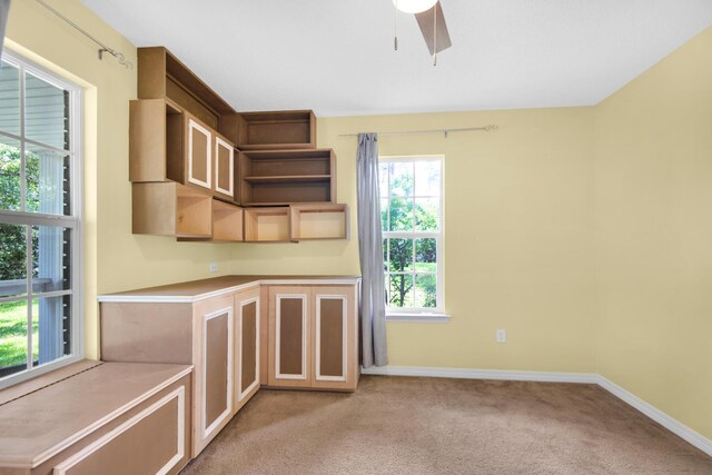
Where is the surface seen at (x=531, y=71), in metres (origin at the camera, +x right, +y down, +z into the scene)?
(1.33, -1.26, 2.50)

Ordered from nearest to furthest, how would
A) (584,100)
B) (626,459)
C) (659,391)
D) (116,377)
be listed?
(116,377)
(626,459)
(659,391)
(584,100)

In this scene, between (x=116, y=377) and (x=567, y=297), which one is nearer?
(x=116, y=377)

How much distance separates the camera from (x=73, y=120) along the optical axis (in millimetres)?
1864

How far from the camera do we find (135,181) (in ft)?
6.95

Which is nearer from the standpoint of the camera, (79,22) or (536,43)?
(79,22)

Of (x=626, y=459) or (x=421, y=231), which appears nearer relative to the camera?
(x=626, y=459)

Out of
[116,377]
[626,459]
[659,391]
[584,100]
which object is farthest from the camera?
[584,100]

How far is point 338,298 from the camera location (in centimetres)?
279

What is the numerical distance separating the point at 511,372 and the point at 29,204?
371cm

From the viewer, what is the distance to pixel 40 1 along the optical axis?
1.57m

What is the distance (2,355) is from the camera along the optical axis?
150 centimetres

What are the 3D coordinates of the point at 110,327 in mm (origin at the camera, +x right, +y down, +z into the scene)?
(-1409, 517, 1892)

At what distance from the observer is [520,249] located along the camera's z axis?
3.14 metres

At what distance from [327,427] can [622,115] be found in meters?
3.39

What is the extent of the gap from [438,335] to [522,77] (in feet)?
7.69

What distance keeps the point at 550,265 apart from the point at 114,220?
3.50 meters

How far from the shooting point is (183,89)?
2594 mm

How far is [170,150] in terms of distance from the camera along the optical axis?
2240mm

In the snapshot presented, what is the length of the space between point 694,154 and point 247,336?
332 cm

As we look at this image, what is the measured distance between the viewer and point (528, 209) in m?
3.13

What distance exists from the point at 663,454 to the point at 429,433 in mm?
1392

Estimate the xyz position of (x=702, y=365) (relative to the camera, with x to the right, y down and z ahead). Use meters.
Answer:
(2.15, 0.79, 2.04)
